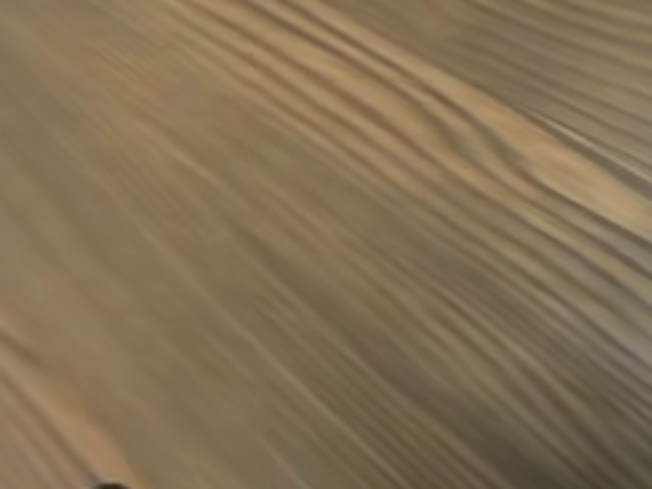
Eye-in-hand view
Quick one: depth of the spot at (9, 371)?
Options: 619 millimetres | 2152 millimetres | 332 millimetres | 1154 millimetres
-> 332 millimetres
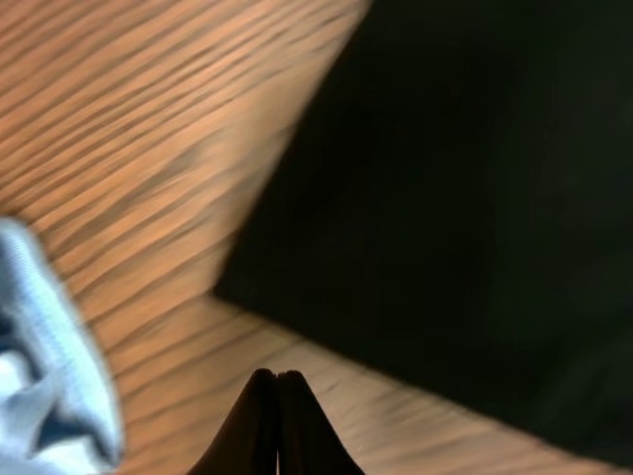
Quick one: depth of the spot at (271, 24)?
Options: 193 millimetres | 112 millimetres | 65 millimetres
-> 112 millimetres
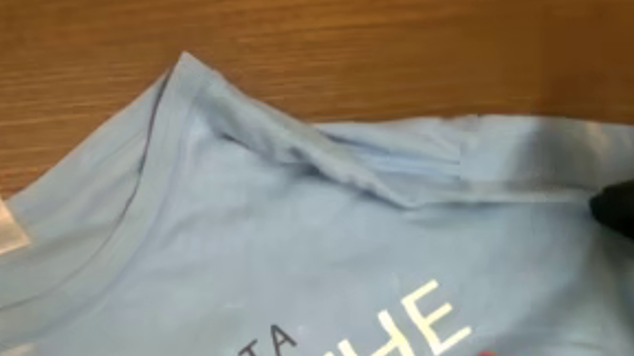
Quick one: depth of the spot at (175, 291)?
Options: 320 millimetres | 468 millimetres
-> 320 millimetres
